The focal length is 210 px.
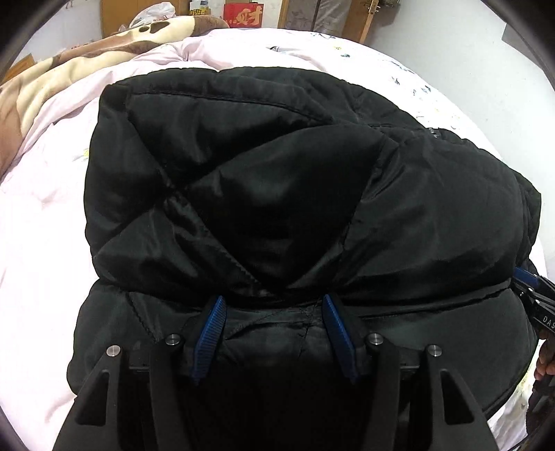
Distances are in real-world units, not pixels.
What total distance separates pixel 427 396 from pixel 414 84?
0.705 meters

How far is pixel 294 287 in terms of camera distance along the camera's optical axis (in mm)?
105

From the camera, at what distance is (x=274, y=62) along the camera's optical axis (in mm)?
290

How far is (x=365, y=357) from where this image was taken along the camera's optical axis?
0.204 ft

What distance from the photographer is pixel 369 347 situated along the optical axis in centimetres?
6.5

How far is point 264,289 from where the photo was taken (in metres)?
0.107

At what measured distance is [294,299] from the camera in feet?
0.349

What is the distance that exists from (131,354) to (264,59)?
0.444 m

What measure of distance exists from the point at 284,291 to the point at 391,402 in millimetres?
74

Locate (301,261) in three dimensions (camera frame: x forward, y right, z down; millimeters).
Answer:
(102, 12, 9)

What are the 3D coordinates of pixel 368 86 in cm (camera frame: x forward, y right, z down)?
(31.1, 18.5, -30.9)

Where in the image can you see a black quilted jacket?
[278, 194]

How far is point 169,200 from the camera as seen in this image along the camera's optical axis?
10.0 cm

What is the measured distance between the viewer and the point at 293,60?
31.5cm

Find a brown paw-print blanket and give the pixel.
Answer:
(69, 66)
